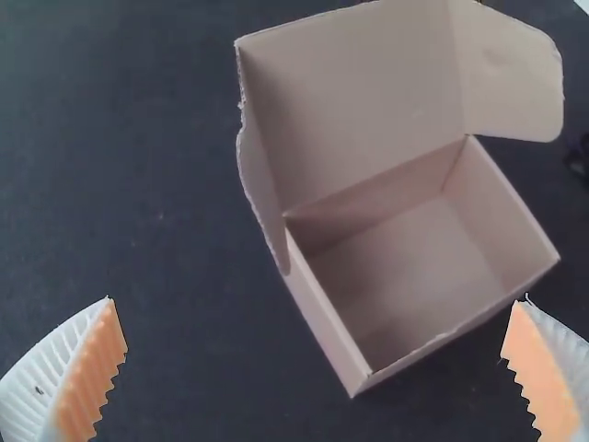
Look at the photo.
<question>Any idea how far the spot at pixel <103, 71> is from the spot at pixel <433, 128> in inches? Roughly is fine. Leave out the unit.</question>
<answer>16</answer>
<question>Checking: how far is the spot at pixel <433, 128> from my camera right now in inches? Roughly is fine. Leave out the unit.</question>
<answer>14</answer>
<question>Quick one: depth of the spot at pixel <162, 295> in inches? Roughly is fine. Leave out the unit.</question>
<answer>16</answer>
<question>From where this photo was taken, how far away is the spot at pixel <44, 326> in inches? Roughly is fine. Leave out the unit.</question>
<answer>15</answer>
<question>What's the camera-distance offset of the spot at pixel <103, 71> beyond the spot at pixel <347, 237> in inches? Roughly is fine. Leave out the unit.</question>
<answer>4</answer>
